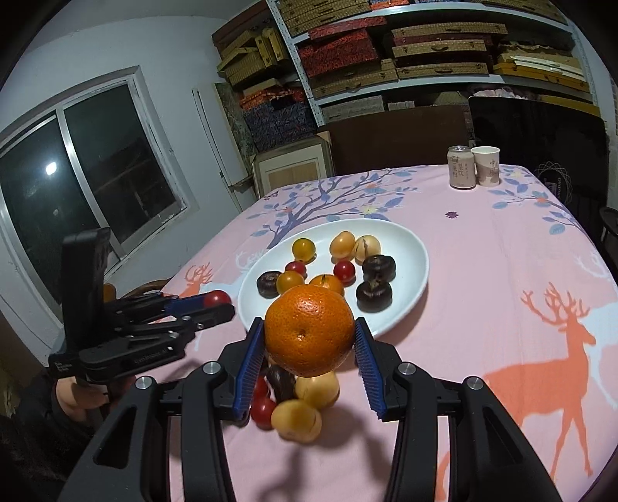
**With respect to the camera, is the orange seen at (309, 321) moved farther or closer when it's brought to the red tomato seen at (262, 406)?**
farther

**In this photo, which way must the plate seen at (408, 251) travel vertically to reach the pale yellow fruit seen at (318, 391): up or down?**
down

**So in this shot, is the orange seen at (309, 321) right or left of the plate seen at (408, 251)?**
left

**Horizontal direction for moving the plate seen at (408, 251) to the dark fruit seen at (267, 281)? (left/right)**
left

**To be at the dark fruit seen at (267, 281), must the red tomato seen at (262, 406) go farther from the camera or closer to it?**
farther

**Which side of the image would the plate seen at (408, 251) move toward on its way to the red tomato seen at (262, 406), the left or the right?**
left

